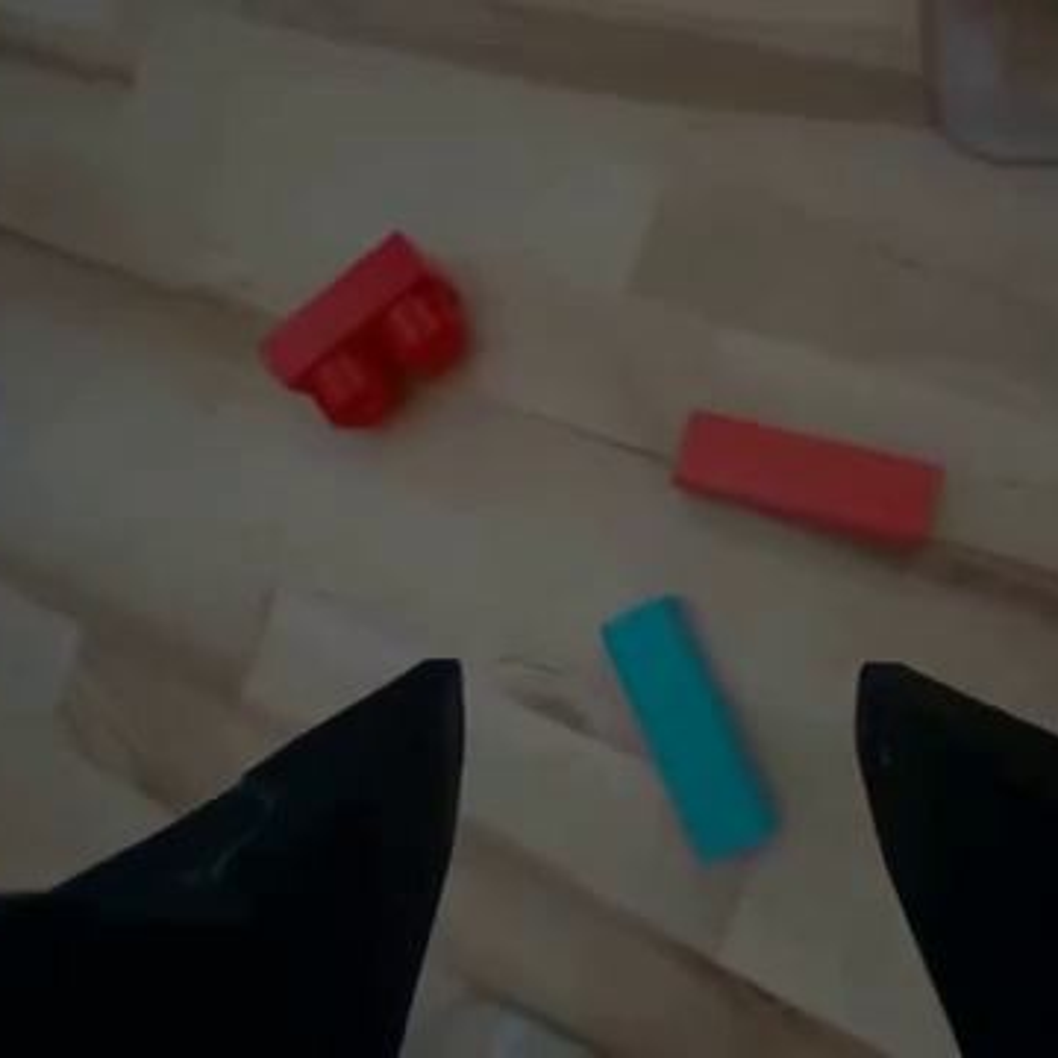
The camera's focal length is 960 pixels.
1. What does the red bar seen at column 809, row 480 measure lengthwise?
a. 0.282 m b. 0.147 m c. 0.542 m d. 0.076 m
d
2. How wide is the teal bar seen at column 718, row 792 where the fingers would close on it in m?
0.025 m
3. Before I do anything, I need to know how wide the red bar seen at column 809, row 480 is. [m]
0.024 m
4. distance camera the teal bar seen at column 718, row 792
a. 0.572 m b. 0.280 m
b
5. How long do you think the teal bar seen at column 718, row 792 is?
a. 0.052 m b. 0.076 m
b
